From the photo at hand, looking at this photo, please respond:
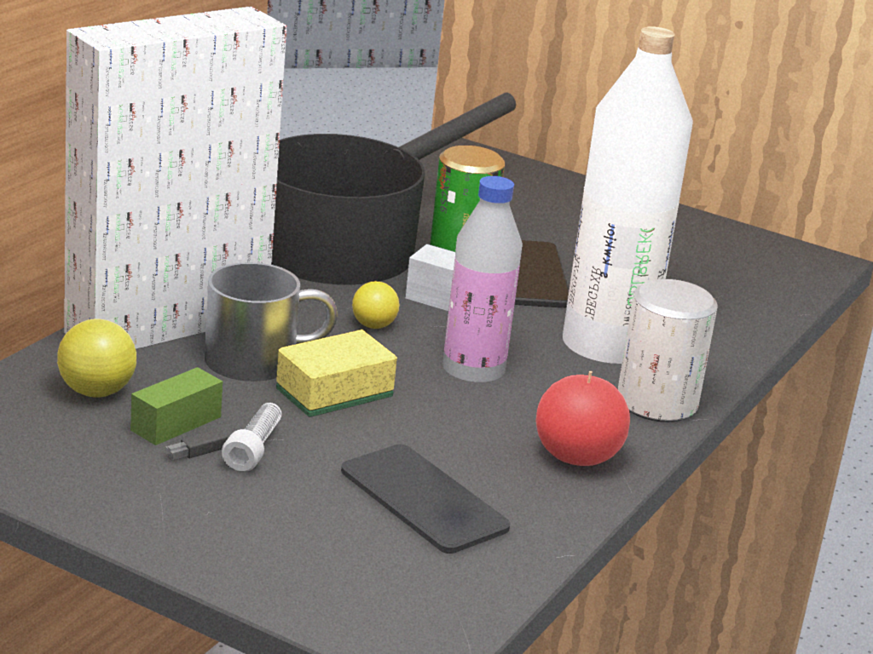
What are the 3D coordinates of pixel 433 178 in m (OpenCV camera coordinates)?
(-0.003, -0.170, 2.063)

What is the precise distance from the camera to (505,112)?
1964 millimetres

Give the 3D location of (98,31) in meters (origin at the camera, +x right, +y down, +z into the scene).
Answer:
(-0.284, -0.248, 1.514)

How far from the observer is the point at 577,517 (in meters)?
1.452

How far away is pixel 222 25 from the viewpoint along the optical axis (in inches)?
61.46

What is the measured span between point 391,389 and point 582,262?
0.741 feet

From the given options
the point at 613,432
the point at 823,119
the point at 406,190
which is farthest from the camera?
the point at 823,119

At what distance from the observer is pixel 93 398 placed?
1.544 meters

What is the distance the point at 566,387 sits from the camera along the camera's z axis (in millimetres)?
1501

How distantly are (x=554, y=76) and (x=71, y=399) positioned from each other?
0.798m

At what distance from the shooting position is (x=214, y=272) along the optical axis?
1608 mm

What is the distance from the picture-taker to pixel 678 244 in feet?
6.440

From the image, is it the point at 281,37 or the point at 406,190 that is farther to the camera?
the point at 406,190

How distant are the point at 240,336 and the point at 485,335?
0.219 meters

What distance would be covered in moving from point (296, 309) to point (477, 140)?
0.641 metres

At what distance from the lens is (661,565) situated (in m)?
2.261

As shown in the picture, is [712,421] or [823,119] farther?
[823,119]
